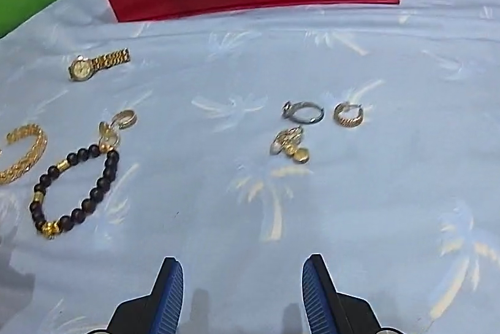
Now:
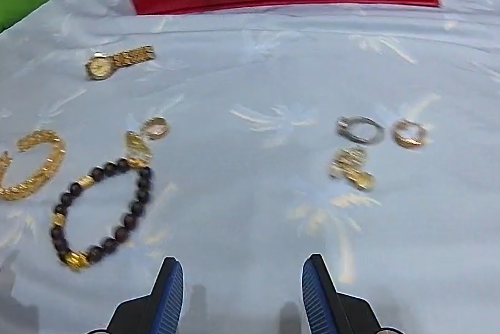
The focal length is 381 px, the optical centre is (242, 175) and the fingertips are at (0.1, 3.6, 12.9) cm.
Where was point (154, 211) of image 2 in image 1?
[118, 186]
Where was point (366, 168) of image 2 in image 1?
[305, 144]
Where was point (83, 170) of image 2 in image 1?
[61, 156]
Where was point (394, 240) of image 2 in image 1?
[324, 205]
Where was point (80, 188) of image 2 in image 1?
[58, 170]
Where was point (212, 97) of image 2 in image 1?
[177, 91]
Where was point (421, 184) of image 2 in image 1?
[357, 157]
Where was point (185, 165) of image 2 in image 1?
[147, 148]
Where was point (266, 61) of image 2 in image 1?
[228, 58]
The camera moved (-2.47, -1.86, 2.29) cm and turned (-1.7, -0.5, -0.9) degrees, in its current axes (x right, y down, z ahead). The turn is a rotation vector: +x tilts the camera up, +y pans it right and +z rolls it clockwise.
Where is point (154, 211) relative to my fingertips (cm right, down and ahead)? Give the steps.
Match in image 1: (118, 186)
Lens distortion: small
Without the rotation = (118, 186) rotated by (1.7, 0.5, 0.9) degrees = (122, 173)
Disparity in y = 173 - 211 = -38 px
Pixels from centre = 173 - 175 = -2 px
Depth = (focal length · move down - pixels from centre · move ahead) / disparity = (381 · (-1.86) - (-2) · 2.29) / (-38) = (-708.66 - (-4.58)) / (-38) = -704.08 / (-38) = 18.5 cm
Right of the camera = (x - centre x) · depth / focal length = (154 - 242) · 18.5 / 381 = -4.3 cm
Down from the camera = (y - centre y) · depth / focal length = (211 - 175) · 18.5 / 381 = 1.7 cm
From the fingertips = (right, down, depth) - fingertips = (-4.3, 1.7, 18.5) - (0.1, 3.6, 12.9) = (-4.4, -1.9, 5.6) cm
Would closing now pinch that exact spot? no
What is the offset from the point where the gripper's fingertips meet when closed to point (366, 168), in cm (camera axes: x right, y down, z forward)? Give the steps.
Match in image 1: (305, 144)
Lens distortion: small
Without the rotation = (305, 144) rotated by (1.7, 0.5, 0.9) degrees = (309, 134)
Disparity in x = 309 - 366 = -57 px
Pixels from centre = 309 - 242 = 67 px
Depth = (focal length · move right - pixels from centre · move ahead) / disparity = (381 · (-2.47) - 67 · 2.29) / (-57) = (-941.07 - 153.43) / (-57) = -1094.5 / (-57) = 19.2 cm
Right of the camera ≈ 6.5 cm
Down from the camera ≈ -0.3 cm
From the fingertips = (right, down, depth) - fingertips = (6.5, -0.3, 19.2) - (0.1, 3.6, 12.9) = (6.4, -3.9, 6.3) cm
Would closing now pinch that exact spot? no
